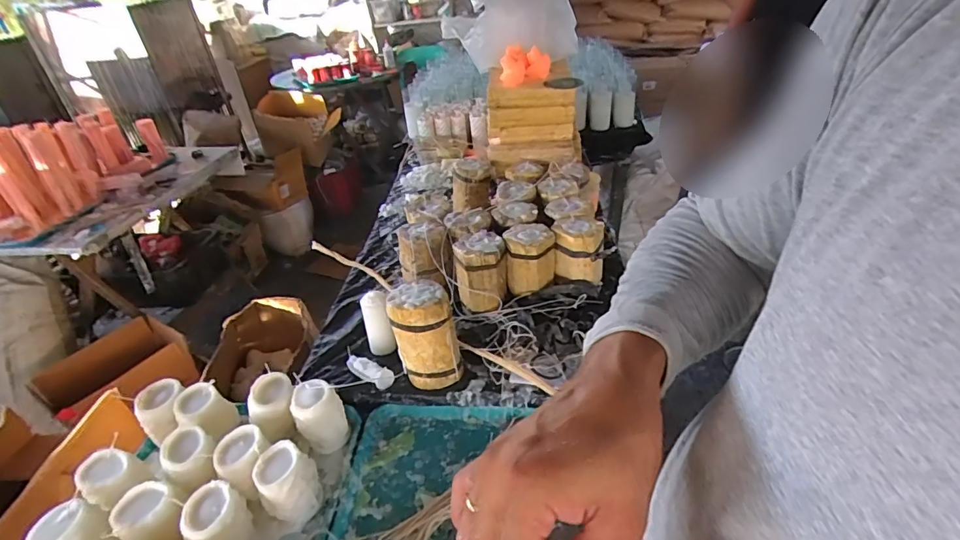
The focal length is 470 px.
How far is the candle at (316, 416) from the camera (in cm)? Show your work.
Edge pixels: (320, 379), (320, 454)
Physical size ≈ 11.3 cm
Size in pixels = 454 - 379 = 75 px
Depth = focal length · physical size / size in pixels = 470 · 11.3 / 75 = 70.8 cm
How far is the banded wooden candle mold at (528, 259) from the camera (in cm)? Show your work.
Edge pixels: (527, 223), (527, 294)
Physical size ≈ 13.4 cm
Size in pixels = 294 - 223 = 71 px
Depth = focal length · physical size / size in pixels = 470 · 13.4 / 71 = 88.7 cm
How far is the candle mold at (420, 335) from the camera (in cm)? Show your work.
Edge pixels: (413, 281), (434, 390)
Physical size ≈ 17.6 cm
Size in pixels = √((434 - 413)² + (390 - 281)²) = 111 px
Depth = focal length · physical size / size in pixels = 470 · 17.6 / 111 = 74.5 cm
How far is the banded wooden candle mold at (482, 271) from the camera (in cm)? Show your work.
Edge pixels: (478, 231), (485, 312)
Physical size ≈ 15.0 cm
Size in pixels = √((485 - 478)² + (312 - 231)²) = 81 px
Depth = focal length · physical size / size in pixels = 470 · 15.0 / 81 = 87.0 cm
